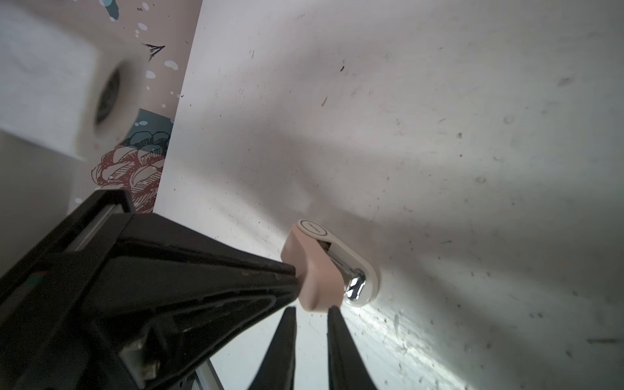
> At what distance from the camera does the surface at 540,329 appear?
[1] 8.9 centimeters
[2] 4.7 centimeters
1
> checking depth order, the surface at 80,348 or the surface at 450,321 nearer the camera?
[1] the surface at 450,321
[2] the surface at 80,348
2
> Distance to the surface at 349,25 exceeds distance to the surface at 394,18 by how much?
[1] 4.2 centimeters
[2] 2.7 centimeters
2
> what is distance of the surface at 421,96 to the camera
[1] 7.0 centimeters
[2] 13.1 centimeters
2
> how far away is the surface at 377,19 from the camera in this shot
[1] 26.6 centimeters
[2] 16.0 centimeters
2
